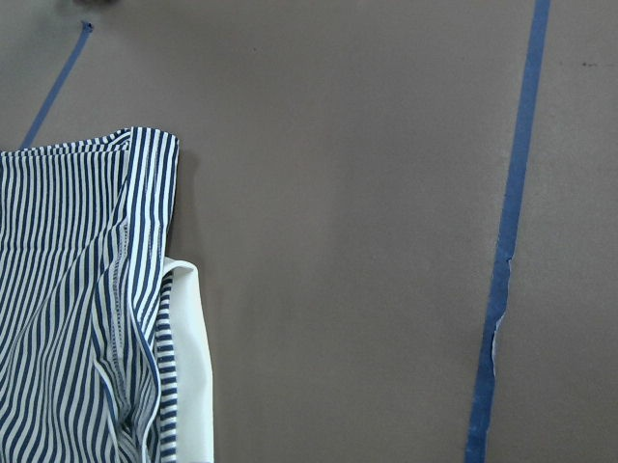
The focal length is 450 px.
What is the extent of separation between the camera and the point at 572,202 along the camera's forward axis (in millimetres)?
268

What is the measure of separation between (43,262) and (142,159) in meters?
0.111

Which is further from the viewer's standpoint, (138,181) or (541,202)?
(138,181)

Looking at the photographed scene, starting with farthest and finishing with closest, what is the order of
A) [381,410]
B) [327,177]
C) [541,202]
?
[327,177], [541,202], [381,410]

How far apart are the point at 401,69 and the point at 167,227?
8.16 inches

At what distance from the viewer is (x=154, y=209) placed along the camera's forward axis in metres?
0.319

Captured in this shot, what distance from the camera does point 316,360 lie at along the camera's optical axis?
0.268m

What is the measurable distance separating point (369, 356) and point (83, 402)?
0.185m

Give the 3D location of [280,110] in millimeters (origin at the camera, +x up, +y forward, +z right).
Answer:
(93, 346, -23)

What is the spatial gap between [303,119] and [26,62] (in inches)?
12.16

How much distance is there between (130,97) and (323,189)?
0.668ft

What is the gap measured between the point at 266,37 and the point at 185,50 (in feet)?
0.249

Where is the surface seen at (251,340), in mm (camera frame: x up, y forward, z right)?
(-70, 283, -37)

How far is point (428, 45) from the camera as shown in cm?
33.6

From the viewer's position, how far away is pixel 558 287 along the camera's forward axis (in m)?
0.252

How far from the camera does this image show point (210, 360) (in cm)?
28.3

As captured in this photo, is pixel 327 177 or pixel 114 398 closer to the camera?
pixel 114 398

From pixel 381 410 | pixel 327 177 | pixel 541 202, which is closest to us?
pixel 381 410

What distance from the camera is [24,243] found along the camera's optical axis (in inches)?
13.86

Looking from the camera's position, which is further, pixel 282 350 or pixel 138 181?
pixel 138 181

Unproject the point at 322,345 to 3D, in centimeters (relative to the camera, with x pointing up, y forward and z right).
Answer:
(-7.0, 27.0, 0.7)

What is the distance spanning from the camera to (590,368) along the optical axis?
23.3 cm

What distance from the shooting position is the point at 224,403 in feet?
0.897
